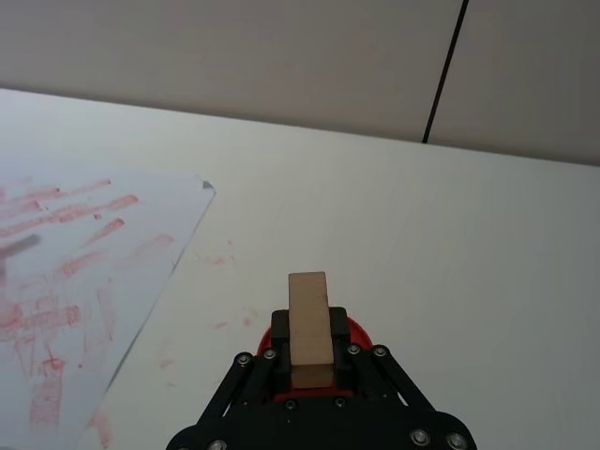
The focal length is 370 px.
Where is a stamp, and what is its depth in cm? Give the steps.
Position in the image: (308, 323)
Opposite edges: (307, 273), (313, 387)
Span in the image = √((313 − 307)² + (387 − 273)²) = 114 px
Real span ≈ 4.8 cm
Distance from the camera = focal length × real span ÷ span in the image = 370 × 4.8 ÷ 114 = 15.6 cm
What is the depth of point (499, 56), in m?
0.303
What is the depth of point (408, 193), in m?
0.313
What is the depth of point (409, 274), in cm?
25.4
